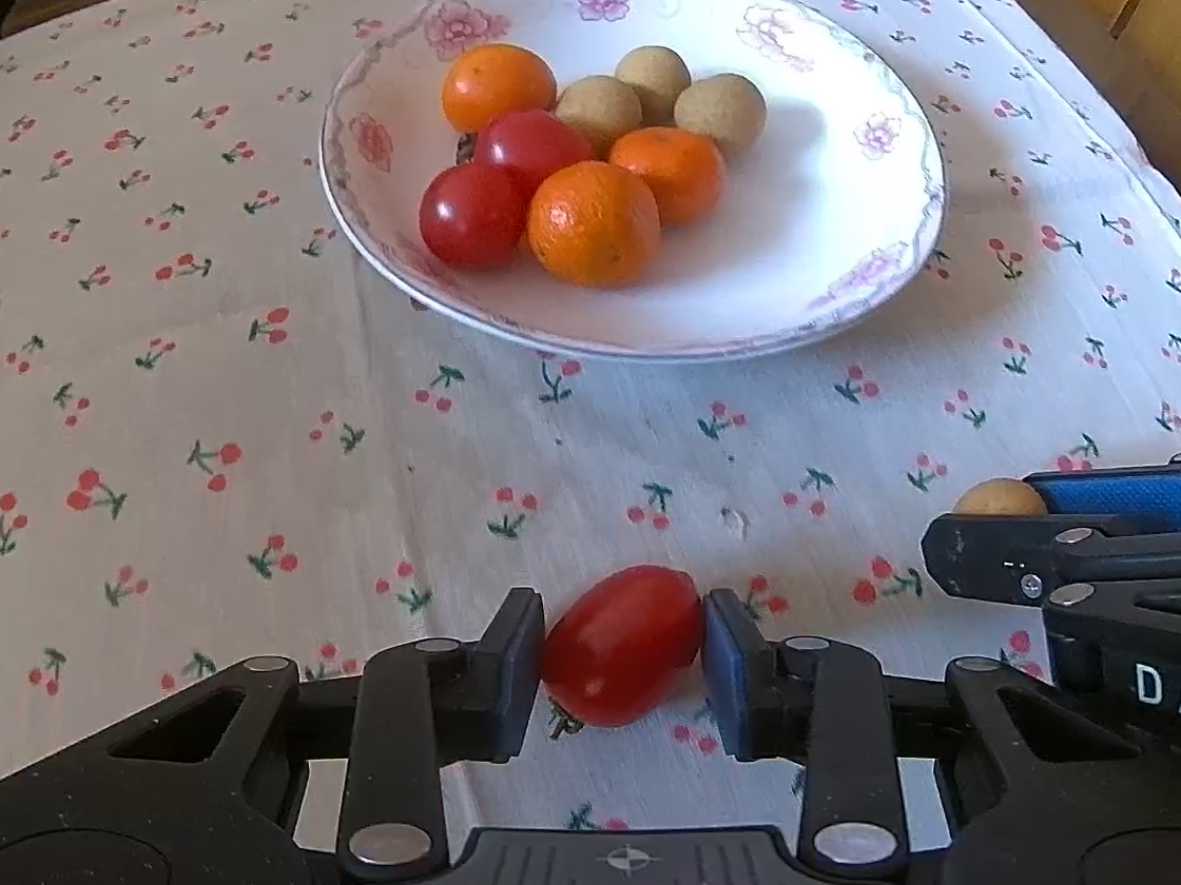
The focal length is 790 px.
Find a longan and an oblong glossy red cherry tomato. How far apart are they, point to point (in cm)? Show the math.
Longan: at (998, 499), depth ≈ 16.8 cm
Oblong glossy red cherry tomato: at (618, 645), depth ≈ 14.3 cm
Difference in the image plane ≈ 9.1 cm
Depth difference = 16.8 - 14.3 = 2.5 cm
Total distance = √(difference in the image plane² + depth difference²) = √(9.1² + 2.5²) = 9.4 cm
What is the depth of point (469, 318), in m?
0.175
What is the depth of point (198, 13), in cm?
29.2
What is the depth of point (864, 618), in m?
0.187
